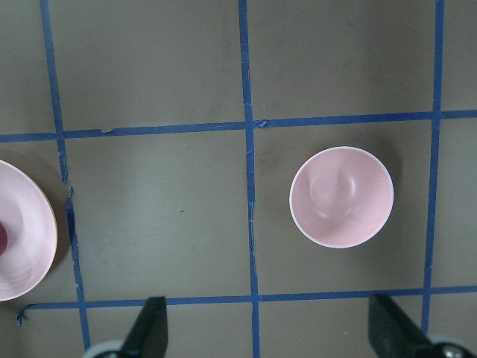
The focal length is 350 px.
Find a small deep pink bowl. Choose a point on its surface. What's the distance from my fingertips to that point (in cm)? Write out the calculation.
Where the fingertips would meet: pixel (265, 304), depth ≈ 16.0 cm
Small deep pink bowl: pixel (341, 192), depth ≈ 44.7 cm
Forward = object depth - fingertip depth = 44.7 - 16.0 = 28.7 cm
Right of the fingertips ≈ 12.0 cm
Down from the fingertips ≈ -4.3 cm
Distance = sqrt(forward^2 + right^2 + down^2) = sqrt(28.7^2 + 12.0^2 + (-4.3)^2) = 31.4 cm
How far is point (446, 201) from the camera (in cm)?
44.9
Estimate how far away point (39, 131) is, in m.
0.44
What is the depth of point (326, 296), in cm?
47.5
